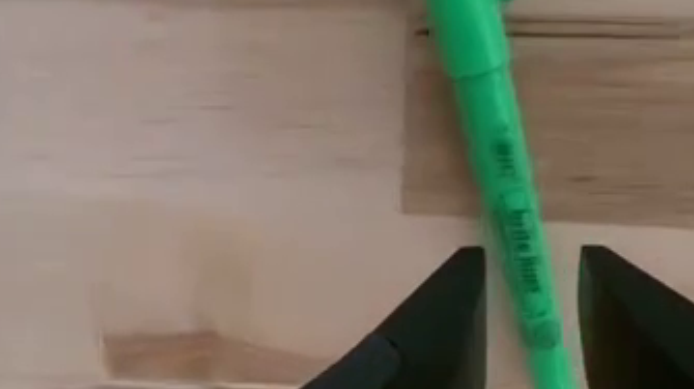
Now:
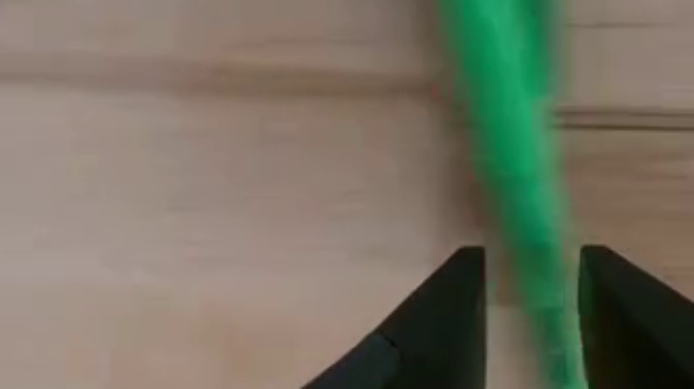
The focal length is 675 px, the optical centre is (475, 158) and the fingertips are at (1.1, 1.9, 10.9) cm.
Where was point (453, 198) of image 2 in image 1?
[424, 107]
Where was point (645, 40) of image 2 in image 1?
out of view
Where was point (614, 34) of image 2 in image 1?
out of view
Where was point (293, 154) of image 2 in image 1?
[272, 63]
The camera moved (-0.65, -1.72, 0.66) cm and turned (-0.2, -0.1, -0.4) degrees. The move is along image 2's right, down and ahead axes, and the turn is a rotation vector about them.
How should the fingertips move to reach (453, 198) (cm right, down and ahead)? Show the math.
Match in image 1: (424, 107)
Lens distortion: small
Without the rotation = (424, 107) rotated by (0.2, 0.1, 0.4) degrees = (426, 104)
Disparity in y = 104 - 198 = -94 px
Pixels from centre = 104 - 158 = -54 px
Depth = (focal length * move down - pixels from centre * move ahead) / disparity = (675 * (-1.72) - (-54) * 0.66) / (-94) = (-1161 - (-35.64)) / (-94) = -1125.36 / (-94) = 12.0 cm
Right of the camera = (x - centre x) * depth / focal length = (453 - 475) * 12.0 / 675 = -0.4 cm
Down from the camera = (y - centre y) * depth / focal length = (198 - 158) * 12.0 / 675 = 0.7 cm
Offset = (right, down, depth) - fingertips = (-0.4, 0.7, 12.0) - (1.1, 1.9, 10.9) = (-1.5, -1.2, 1.1) cm
Would closing now pinch that exact spot? maybe
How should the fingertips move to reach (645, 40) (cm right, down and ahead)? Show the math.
Match in image 1: out of view, so can't triangulate
Depth ~ 10.8 cm
Right of the camera = (x - centre x) * depth / focal length = (645 - 475) * 10.8 / 675 = 2.7 cm
Down from the camera = (y - centre y) * depth / focal length = (40 - 158) * 10.8 / 675 = -1.9 cm
Offset = (right, down, depth) - fingertips = (2.7, -1.9, 10.8) - (1.1, 1.9, 10.9) = (1.6, -3.8, -0.1) cm
Would closing now pinch that exact spot? no
